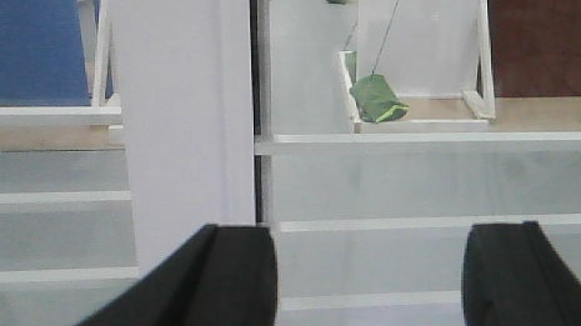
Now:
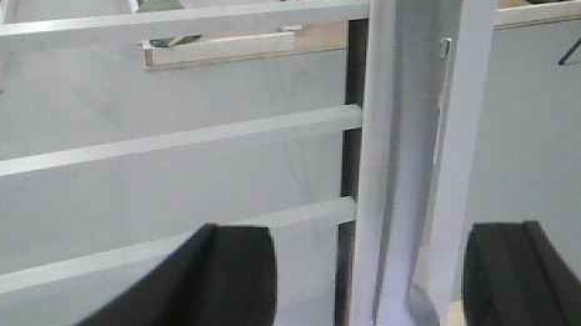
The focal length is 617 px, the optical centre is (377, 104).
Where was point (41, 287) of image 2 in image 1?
[383, 307]
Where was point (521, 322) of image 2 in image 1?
on the gripper
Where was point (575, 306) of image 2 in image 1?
on the gripper
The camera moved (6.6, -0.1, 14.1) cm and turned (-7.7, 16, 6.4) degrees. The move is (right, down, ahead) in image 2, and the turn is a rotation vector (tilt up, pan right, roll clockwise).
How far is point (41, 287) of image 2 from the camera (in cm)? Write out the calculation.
In image 1: (383, 307)
Lens distortion: small
With the camera's turn undone = (383, 307) rotated by (7.7, -16, -6.4) degrees = (228, 231)
Shift in x = 228 - 41 = 187 px
Pixels from centre = 228 - 377 = -149 px
Depth = (focal length * move right - pixels from centre * move ahead) / shift = (617 * 6.6 - (-149) * 14.1) / 187 = (4072.2 - (-2100.9)) / 187 = 6173.1 / 187 = 33.0 cm
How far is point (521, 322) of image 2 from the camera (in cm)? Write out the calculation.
In image 1: it moves with the camera, so can't triangulate
Estimated depth ≈ 8.5 cm
